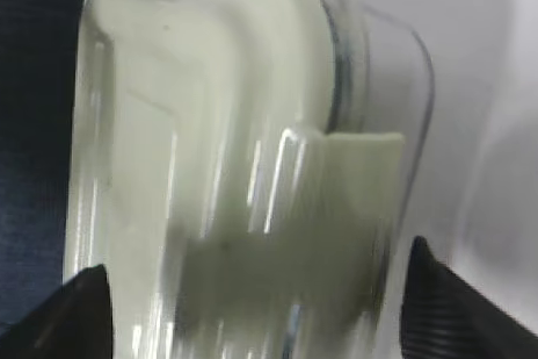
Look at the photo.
### Which side of the fingers is the box at pixel (226, 188) on, and how far over? Measure in m. Answer in JSON. Positive means right.
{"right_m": -0.006}

### In the wrist camera's image, what's the vertical gap between the box at pixel (226, 188) and the gripper's pointing direction? Measure in m. Answer in JSON. Use signs: + is up.
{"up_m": 0.026}

